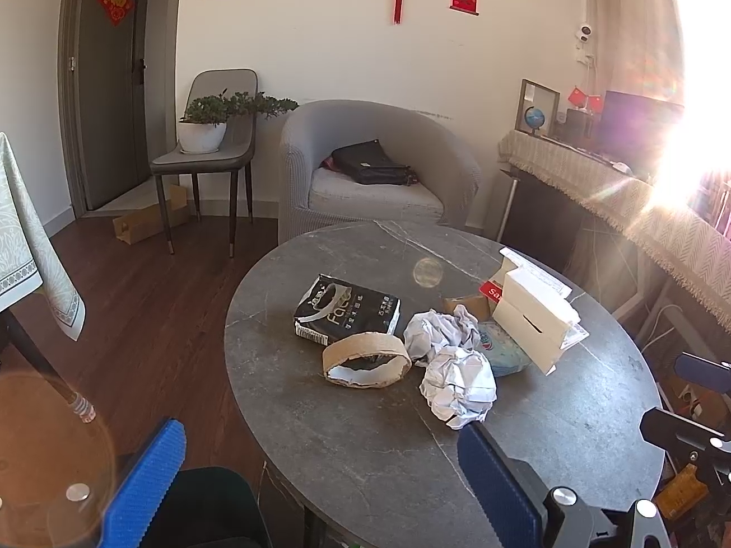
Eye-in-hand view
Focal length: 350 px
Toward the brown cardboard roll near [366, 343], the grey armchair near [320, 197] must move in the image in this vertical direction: down.
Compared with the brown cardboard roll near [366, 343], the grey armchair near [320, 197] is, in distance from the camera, farther.
